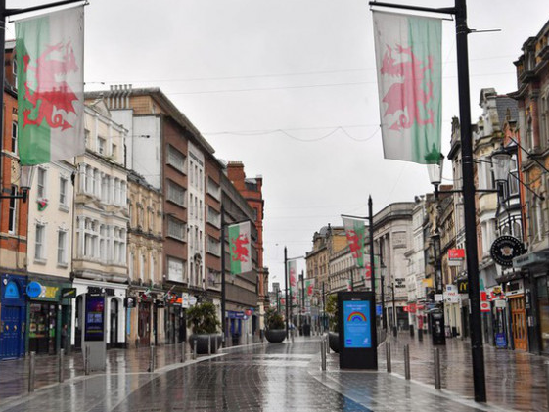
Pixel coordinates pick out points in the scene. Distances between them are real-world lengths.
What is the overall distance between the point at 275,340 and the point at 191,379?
40696mm

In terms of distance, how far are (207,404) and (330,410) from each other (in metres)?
2.68

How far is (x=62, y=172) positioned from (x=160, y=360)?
14.5 metres

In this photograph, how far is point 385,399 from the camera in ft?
53.3

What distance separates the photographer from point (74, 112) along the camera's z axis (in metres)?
16.0

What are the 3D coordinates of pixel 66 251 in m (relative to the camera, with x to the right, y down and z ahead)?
(-11.91, 2.57, 44.63)

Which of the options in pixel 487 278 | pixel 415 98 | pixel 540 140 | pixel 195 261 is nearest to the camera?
pixel 415 98

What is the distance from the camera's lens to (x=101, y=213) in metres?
49.1

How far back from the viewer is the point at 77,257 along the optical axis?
46.0 m

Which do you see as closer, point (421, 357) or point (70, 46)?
point (70, 46)

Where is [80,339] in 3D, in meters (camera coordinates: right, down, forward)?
(-11.31, 7.77, 45.67)

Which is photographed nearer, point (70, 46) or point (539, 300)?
point (70, 46)

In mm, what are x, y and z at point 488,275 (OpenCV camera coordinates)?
(15864, 5142, 58210)

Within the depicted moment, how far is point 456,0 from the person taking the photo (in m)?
16.0

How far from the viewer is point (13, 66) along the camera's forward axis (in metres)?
38.7

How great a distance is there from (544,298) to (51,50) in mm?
25651

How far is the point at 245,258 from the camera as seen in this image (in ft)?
163

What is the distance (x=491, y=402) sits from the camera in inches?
621

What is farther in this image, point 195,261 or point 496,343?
point 195,261

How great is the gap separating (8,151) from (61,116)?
76.6 feet

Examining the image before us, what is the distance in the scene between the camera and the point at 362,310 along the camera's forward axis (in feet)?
84.1

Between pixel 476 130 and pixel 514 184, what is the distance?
15.0 metres

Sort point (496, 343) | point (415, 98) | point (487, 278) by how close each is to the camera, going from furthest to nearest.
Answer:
point (487, 278), point (496, 343), point (415, 98)
